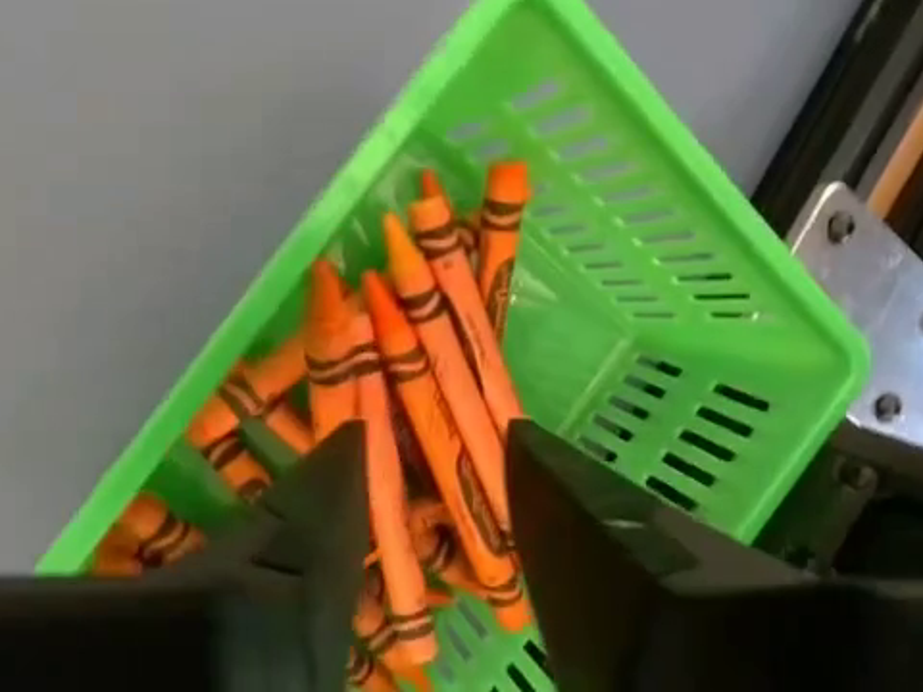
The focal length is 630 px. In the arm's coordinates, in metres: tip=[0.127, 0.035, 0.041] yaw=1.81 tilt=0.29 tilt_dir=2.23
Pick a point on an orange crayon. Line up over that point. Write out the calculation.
Orange crayon: pixel (408, 366)
Spot straight below the gripper: (402, 402)
Offset right in the image ≈ 0.001 m
Offset up in the image ≈ 0.008 m
Image right, in the arm's axes = (cos(yaw), sin(yaw)) = (cos(1.81), sin(1.81)) = (-0.237, 0.972)
Image up, in the arm's axes = (-sin(yaw), cos(yaw)) = (-0.972, -0.237)
Move = offset right × image right + offset up × image up = 0.001 × (-0.237, 0.972) + 0.008 × (-0.972, -0.237) = (-0.008, -0.001) m
Goal = tip + move = (0.127, 0.035) + (-0.008, -0.001) = (0.119, 0.034) m
Length of the move = √((-0.008)² + (-0.001)²) = 0.008 m
Lined up already (within 0.02 m)? 0.008 < 0.02, so yes
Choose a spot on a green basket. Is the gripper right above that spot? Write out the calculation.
Green basket: pixel (685, 352)
Spot straight below the gripper: (402, 402)
Offset right in the image ≈ 0.081 m
Offset up in the image ≈ 0.003 m
Image right, in the arm's axes = (cos(yaw), sin(yaw)) = (cos(1.81), sin(1.81)) = (-0.237, 0.972)
Image up, in the arm's axes = (-sin(yaw), cos(yaw)) = (-0.972, -0.237)
Move = offset right × image right + offset up × image up = 0.081 × (-0.237, 0.972) + 0.003 × (-0.972, -0.237) = (-0.022, 0.078) m
Goal = tip + move = (0.127, 0.035) + (-0.022, 0.078) = (0.105, 0.113) m
Length of the move = √((-0.022)² + 0.078²) = 0.081 m
Lined up (within 0.02 m)? 0.081 ≥ 0.02, so no
